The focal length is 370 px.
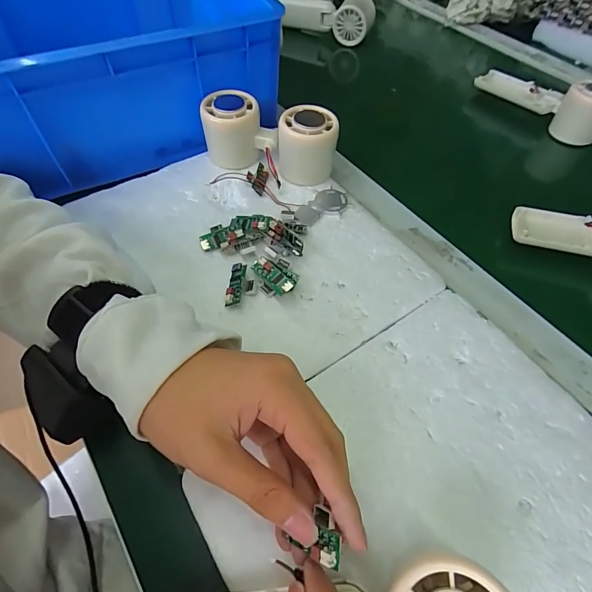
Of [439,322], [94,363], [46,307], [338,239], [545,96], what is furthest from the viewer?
[545,96]

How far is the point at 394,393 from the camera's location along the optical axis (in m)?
0.26

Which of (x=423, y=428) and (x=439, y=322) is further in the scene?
(x=439, y=322)

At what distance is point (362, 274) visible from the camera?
0.31 meters

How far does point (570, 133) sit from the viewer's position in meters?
0.45

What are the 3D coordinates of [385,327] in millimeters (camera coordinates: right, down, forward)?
(69, 24, 288)

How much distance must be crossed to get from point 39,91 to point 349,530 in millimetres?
379

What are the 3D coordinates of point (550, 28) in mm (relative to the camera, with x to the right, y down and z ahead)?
(401, -421, 582)

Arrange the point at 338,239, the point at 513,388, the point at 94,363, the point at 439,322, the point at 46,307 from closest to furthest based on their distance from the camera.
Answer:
1. the point at 94,363
2. the point at 46,307
3. the point at 513,388
4. the point at 439,322
5. the point at 338,239

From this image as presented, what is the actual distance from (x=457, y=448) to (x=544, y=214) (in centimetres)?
24.9

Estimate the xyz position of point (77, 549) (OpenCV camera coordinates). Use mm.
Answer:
(-186, 216, 314)

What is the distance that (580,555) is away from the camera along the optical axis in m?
0.21

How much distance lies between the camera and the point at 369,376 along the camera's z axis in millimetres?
264

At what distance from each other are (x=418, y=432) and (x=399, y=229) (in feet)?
0.64

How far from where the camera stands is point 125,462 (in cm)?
23.8

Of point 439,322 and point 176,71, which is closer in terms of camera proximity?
point 439,322

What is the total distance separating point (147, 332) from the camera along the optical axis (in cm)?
20.7

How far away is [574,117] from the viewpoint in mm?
437

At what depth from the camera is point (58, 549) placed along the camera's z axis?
12.05 inches

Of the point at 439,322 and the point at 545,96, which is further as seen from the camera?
the point at 545,96

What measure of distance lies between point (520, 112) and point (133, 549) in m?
0.60

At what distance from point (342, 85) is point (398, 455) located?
0.61 meters

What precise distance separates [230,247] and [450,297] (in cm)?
18.8
